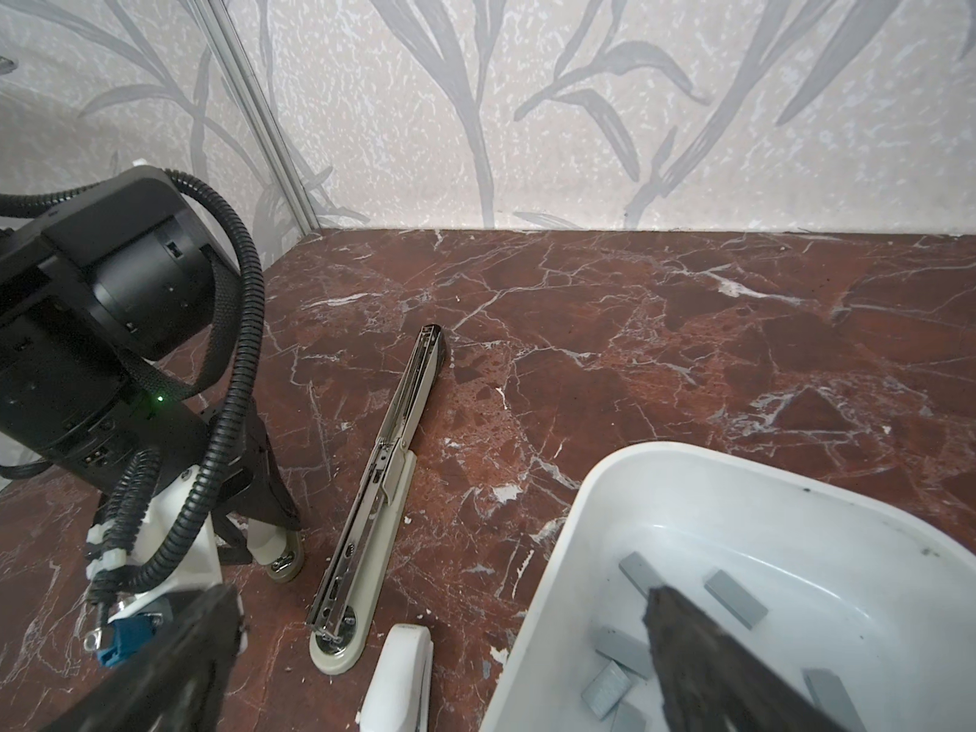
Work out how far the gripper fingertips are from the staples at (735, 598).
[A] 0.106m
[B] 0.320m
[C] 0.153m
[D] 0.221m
D
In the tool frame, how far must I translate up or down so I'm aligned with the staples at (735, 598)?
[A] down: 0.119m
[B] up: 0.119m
A
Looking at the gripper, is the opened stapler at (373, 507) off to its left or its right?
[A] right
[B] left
B
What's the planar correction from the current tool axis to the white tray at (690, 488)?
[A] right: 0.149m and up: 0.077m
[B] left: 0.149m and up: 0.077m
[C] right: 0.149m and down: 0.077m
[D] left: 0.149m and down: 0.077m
C
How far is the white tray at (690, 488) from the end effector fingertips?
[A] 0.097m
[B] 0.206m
B
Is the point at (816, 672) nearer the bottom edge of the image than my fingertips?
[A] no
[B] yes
B
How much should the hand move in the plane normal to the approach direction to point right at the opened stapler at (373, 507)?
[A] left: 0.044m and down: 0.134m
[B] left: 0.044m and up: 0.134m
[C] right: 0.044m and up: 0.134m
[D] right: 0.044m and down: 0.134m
A
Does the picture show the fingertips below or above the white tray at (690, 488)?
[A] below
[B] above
A
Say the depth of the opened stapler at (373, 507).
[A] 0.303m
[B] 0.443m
A
